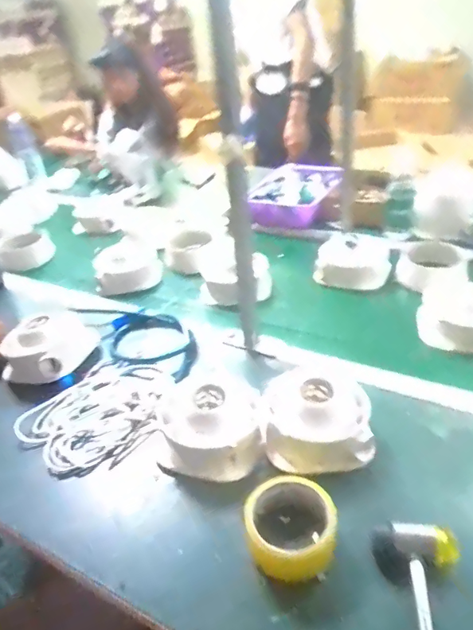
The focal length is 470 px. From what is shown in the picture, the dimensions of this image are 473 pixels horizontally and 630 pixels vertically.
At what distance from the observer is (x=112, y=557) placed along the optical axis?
20.08 inches

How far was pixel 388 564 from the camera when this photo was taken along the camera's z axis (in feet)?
1.511

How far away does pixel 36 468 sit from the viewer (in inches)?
24.07

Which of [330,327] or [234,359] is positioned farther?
[330,327]

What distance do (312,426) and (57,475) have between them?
333mm

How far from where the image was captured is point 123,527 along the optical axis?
540 millimetres

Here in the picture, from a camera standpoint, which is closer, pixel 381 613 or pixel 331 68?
pixel 381 613

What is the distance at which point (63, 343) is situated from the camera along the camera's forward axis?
31.73 inches

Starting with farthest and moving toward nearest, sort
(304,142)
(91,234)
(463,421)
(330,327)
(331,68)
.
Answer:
1. (304,142)
2. (331,68)
3. (91,234)
4. (330,327)
5. (463,421)

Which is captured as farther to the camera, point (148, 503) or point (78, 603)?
point (78, 603)

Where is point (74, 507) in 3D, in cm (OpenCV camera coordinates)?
(-19.6, 23.3, 56.7)

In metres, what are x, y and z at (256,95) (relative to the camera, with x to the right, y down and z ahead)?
(0.100, -1.085, 2.305)

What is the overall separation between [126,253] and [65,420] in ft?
1.698

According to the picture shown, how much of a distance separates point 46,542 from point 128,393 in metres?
0.241

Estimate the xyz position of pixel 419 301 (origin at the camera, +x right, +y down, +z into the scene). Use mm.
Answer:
(328, -25, 839)

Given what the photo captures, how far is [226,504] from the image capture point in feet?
1.793

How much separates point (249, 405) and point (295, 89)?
1.757m

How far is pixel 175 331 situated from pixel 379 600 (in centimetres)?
54.4

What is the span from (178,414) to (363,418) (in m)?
0.230

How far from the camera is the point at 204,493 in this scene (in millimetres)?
566

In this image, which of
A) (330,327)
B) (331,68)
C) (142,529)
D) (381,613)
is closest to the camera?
(381,613)

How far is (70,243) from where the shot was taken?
1.393 metres

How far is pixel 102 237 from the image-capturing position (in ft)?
4.515
